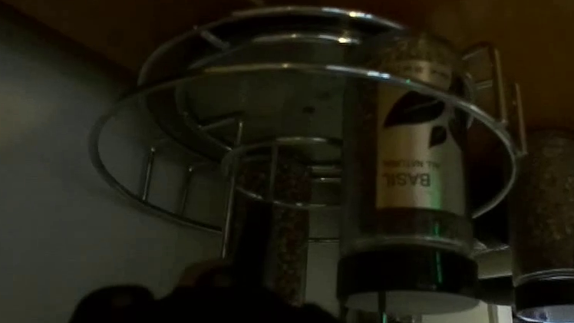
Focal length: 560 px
Q: Distance of pixel (418, 166) from the lens in mm?
A: 171 mm
Q: what depth is pixel (544, 169) at
Measure in mm.
A: 271 mm
Q: Depth comparison between pixel (275, 133) and pixel (536, 14): which is farther?
A: pixel (275, 133)
Q: Does pixel (465, 166) appear deeper in the image than pixel (162, 121)?
A: no
Q: From pixel (465, 166), how far is pixel (544, 169) in mm?
A: 114 mm
Q: From this vantage point, how far off is pixel (430, 184) in mm?
A: 169 mm
Q: In three-dimensional space, how far apart are pixel (536, 14) and pixel (418, 166) in mm?
A: 81 mm
